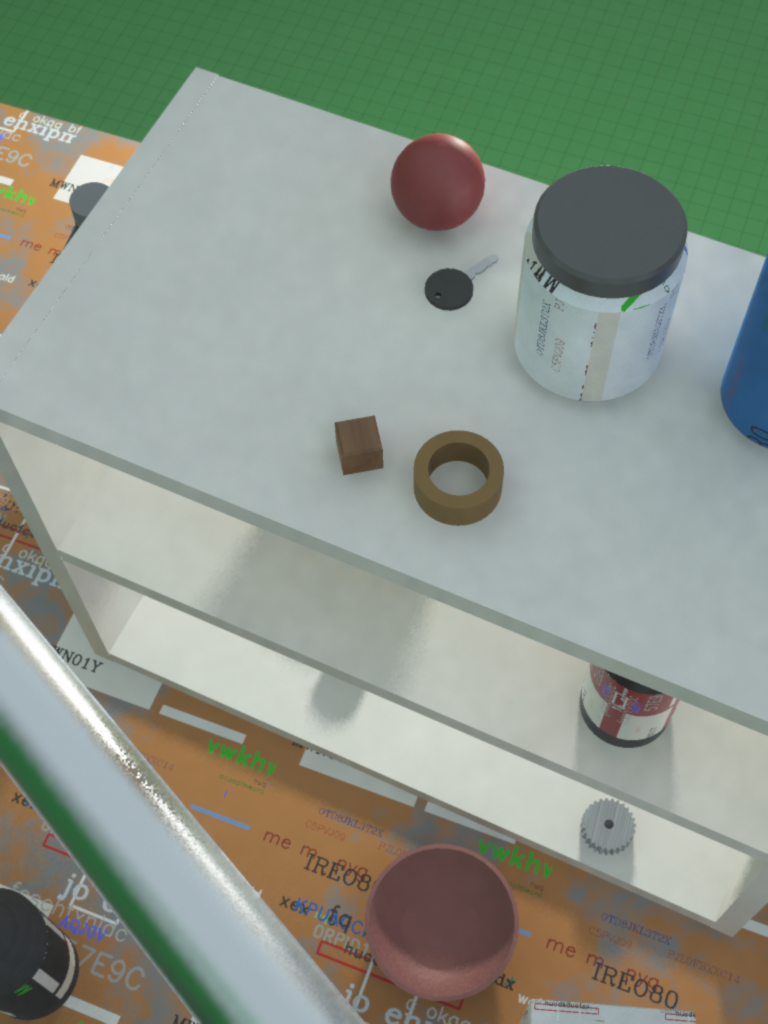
Tell me the actual length of the jar at (599, 282).
0.124 metres.
Quick check: how far is the key at (454, 285) from the gear at (611, 818)?
0.423 metres.
How broad is the bowl at (441, 922)?
0.106 metres.
Ignore everything else; how wide is the jar at (599, 282)?
0.079 metres.
What distance separates the gear at (611, 818) from the camera?
0.983 metres.
What's the spatial distance between the jar at (599, 282) and the bowl at (441, 922)?
0.518 metres.
Distance of the bowl at (441, 922) from the lens?
0.974 metres.
